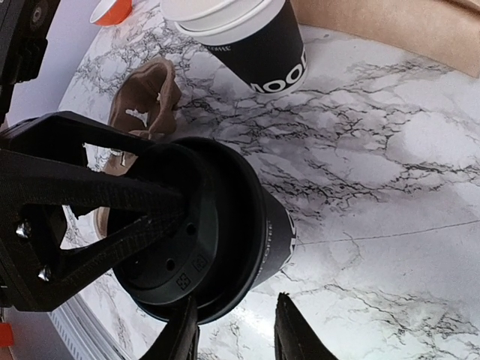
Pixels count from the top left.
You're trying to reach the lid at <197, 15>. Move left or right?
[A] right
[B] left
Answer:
B
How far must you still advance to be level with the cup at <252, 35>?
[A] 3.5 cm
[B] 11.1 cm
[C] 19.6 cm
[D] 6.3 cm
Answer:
B
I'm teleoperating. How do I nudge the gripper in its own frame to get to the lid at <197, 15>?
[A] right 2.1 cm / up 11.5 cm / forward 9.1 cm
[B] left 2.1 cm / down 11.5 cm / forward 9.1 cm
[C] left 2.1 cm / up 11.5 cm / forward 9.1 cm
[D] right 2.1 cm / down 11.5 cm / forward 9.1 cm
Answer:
C
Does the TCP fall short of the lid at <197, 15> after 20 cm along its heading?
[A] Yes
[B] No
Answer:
B
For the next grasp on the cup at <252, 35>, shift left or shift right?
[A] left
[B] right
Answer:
B
